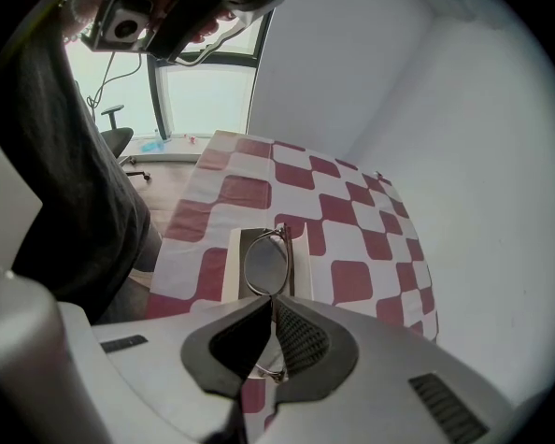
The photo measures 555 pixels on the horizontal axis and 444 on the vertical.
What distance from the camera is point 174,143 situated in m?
1.162

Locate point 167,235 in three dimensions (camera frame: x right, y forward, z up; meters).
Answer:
(-0.148, 0.161, -0.017)

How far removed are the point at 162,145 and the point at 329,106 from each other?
1641mm

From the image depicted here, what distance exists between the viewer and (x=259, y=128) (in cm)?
107.4

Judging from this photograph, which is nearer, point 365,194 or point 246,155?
point 246,155

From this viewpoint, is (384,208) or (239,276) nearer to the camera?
(239,276)

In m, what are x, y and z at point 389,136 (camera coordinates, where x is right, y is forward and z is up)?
(0.909, 0.878, 0.691)

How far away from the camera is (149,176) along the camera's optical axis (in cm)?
99.2

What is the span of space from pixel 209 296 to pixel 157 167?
1583 mm

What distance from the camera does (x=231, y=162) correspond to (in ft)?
0.849

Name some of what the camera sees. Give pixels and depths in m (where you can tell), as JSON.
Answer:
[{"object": "red-and-white checked cloth", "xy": [347, 220], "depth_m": 0.265}, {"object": "open pale glasses case", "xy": [232, 270]}]

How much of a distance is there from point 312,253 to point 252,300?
0.432 ft

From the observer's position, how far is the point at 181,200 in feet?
0.626

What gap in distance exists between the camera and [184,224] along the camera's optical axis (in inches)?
6.89

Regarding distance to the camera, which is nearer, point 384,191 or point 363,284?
point 363,284

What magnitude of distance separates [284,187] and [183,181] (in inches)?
48.80

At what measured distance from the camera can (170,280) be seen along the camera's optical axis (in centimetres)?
13.7

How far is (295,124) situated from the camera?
3.532ft
